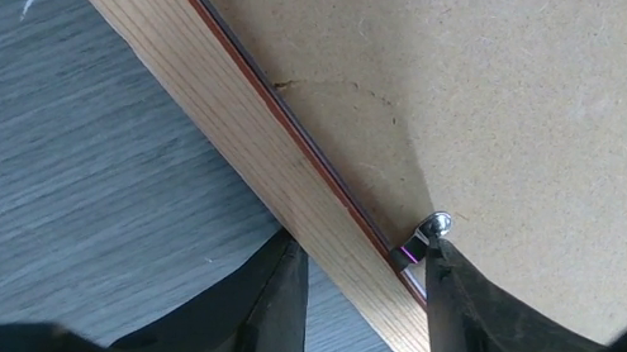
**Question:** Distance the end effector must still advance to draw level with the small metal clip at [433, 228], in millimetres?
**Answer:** Close to 6mm.

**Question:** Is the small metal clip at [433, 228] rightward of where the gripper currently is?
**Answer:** Yes

